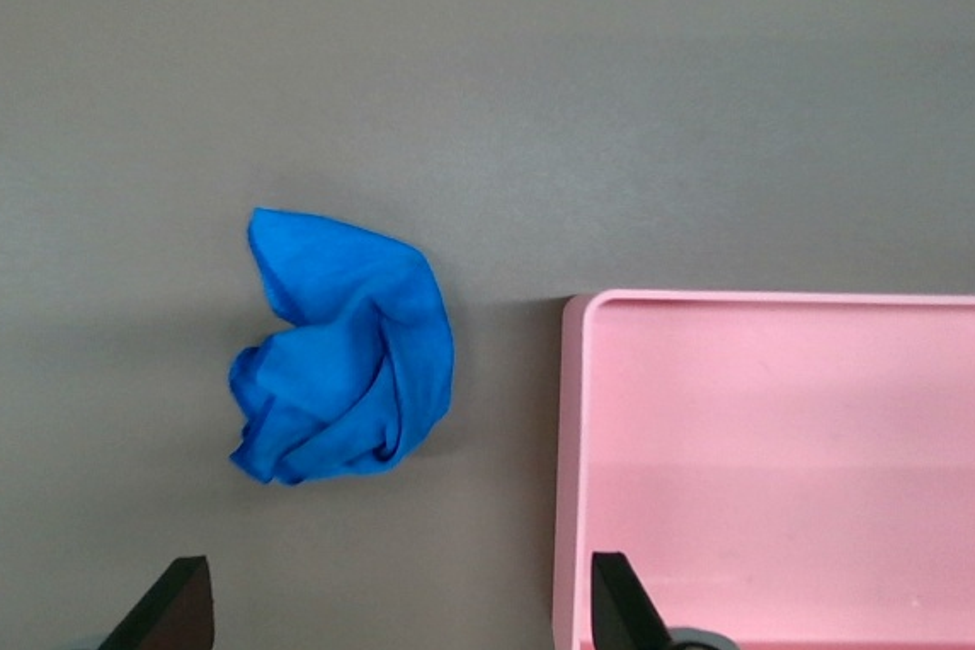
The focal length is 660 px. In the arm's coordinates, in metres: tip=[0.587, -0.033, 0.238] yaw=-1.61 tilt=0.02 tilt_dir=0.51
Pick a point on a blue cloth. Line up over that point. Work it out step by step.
Blue cloth: at (344, 392)
Where the gripper would land: (426, 395)
Offset right in the picture ≈ -0.045 m
Offset up in the picture ≈ 0.005 m
Picture right, in the arm's axes = (cos(yaw), sin(yaw)) = (cos(-1.61), sin(-1.61)) = (-0.039, -0.999)
Picture up, in the arm's axes = (-sin(yaw), cos(yaw)) = (0.999, -0.039)
Move = offset right × picture right + offset up × picture up = -0.045 × (-0.039, -0.999) + 0.005 × (0.999, -0.039) = (0.007, 0.045) m
Target = tip + move = (0.587, -0.033) + (0.007, 0.045) = (0.594, 0.012) m
Distance to move = √(0.007² + 0.045²) = 0.046 m
Already lined up (within 0.02 m)? 0.046 ≥ 0.02, so no
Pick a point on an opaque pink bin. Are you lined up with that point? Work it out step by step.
Opaque pink bin: at (775, 451)
Where the gripper would land: (426, 395)
Offset right in the picture ≈ 0.213 m
Offset up in the picture ≈ -0.044 m
Picture right, in the arm's axes = (cos(yaw), sin(yaw)) = (cos(-1.61), sin(-1.61)) = (-0.039, -0.999)
Picture up, in the arm's axes = (-sin(yaw), cos(yaw)) = (0.999, -0.039)
Move = offset right × picture right + offset up × picture up = 0.213 × (-0.039, -0.999) + (-0.044) × (0.999, -0.039) = (-0.052, -0.211) m
Target = tip + move = (0.587, -0.033) + (-0.052, -0.211) = (0.535, -0.244) m
Distance to move = √((-0.052)² + (-0.211)²) = 0.217 m
Lined up (within 0.02 m)? 0.217 ≥ 0.02, so no
